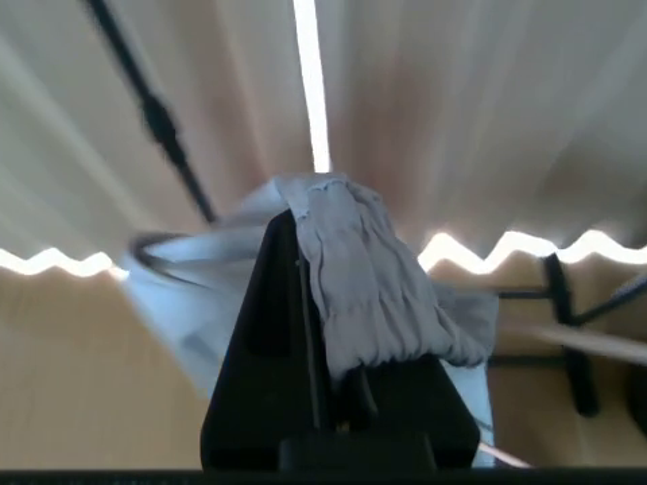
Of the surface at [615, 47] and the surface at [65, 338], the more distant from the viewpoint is the surface at [65, 338].
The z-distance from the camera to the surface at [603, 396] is 44 in.
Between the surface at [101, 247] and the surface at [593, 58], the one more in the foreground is the surface at [593, 58].
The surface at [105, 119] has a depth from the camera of 27 in.
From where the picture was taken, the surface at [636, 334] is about 46 in away.
